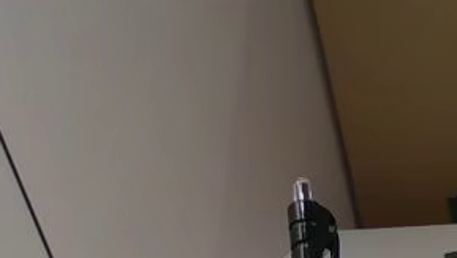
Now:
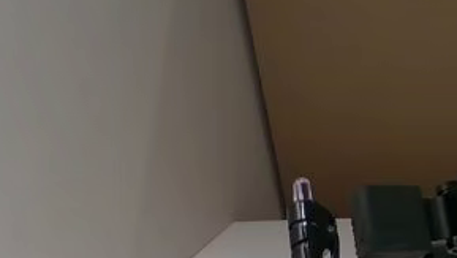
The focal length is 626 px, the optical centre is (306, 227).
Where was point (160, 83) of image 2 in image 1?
[238, 99]
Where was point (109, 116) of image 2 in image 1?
[192, 134]
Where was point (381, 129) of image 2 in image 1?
out of view
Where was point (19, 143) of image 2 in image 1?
[112, 163]
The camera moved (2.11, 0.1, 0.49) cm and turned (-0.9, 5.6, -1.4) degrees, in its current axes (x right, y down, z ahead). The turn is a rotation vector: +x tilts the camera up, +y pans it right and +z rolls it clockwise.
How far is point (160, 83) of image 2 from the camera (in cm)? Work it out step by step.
Match in image 1: (238, 99)
Lens distortion: small
Corrected for the turn = (238, 99) rotated by (0.9, -5.6, 1.4) degrees = (178, 84)
Disparity in x = 178 - 160 = 18 px
Pixels from centre = 178 - 306 = -128 px
Depth = (focal length × move right - pixels from centre × move ahead) / disparity = (626 × 2.11 - (-128) × 0.49) / 18 = (1320.86 - (-62.72)) / 18 = 1383.58 / 18 = 76.9 cm
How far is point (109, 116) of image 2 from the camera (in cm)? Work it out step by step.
Match in image 1: (192, 134)
Lens distortion: small
Corrected for the turn = (192, 134) rotated by (0.9, -5.6, 1.4) degrees = (130, 118)
Disparity in x = 130 - 109 = 21 px
Pixels from centre = 130 - 306 = -176 px
Depth = (focal length × move right - pixels from centre × move ahead) / disparity = (626 × 2.11 - (-176) × 0.49) / 21 = (1320.86 - (-86.24)) / 21 = 1407.1 / 21 = 67.0 cm
